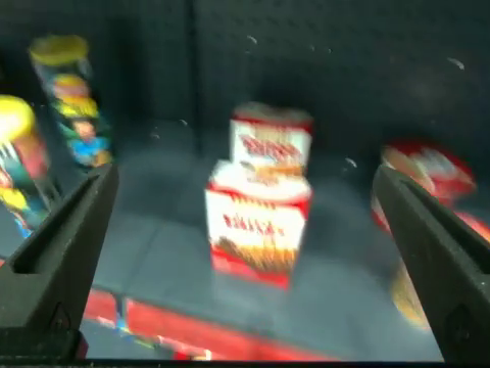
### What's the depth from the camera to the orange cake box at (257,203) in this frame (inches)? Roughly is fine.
Depth: 13 in.

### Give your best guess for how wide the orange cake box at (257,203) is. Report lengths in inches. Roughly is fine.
Looks like 4 in.

